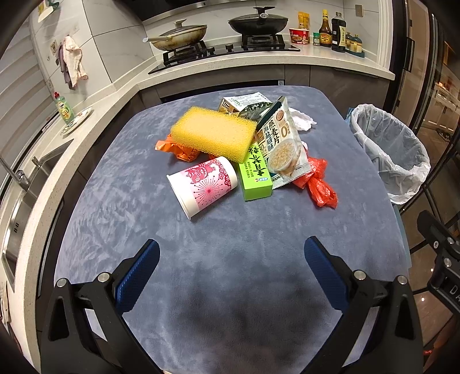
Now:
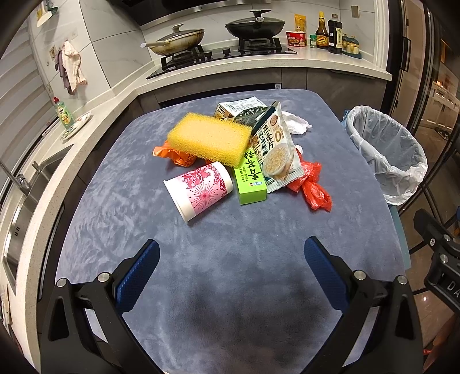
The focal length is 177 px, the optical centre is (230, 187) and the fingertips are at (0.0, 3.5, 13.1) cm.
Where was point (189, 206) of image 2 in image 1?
[193, 202]
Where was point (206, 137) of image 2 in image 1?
[210, 132]
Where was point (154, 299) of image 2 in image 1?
[156, 296]
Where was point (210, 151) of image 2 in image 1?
[215, 146]
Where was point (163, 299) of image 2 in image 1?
[165, 296]
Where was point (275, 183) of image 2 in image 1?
[280, 179]
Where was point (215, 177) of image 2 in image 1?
[219, 172]
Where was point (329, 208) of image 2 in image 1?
[334, 205]
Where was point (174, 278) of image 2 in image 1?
[177, 275]
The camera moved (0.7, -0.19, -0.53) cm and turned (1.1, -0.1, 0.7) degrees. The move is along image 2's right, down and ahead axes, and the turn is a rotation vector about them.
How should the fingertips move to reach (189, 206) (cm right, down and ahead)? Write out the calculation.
Match in image 1: (193, 202)
Lens distortion: small
Without the rotation = (193, 202) rotated by (-1.1, 0.1, -0.7) degrees = (193, 206)
Disparity in x = 193 - 189 = 4 px, too small to triangulate
Depth by eye ≈ 22.3 cm
Right of the camera ≈ -5.3 cm
Down from the camera ≈ 2.6 cm
From the fingertips = (right, down, depth) - fingertips = (-5.3, 2.6, 22.3) - (0.0, 3.5, 13.1) = (-5.3, -0.9, 9.2) cm
Is that point where the fingertips would close? no
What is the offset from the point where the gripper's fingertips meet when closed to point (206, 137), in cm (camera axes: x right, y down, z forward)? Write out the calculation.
Match in image 1: (210, 132)
Lens distortion: small
Without the rotation = (210, 132) rotated by (-1.1, 0.1, -0.7) degrees = (210, 136)
Disparity in x = 210 - 206 = 4 px, too small to triangulate
Depth by eye ≈ 26.1 cm
Right of the camera = (x - centre x) × depth / focal length = (206 - 230) × 26.1 / 177 = -3.5 cm
Down from the camera = (y - centre y) × depth / focal length = (137 - 187) × 26.1 / 177 = -7.4 cm
From the fingertips = (right, down, depth) - fingertips = (-3.5, -7.4, 26.1) - (0.0, 3.5, 13.1) = (-3.5, -10.9, 13.0) cm
Is that point where the fingertips would close? no
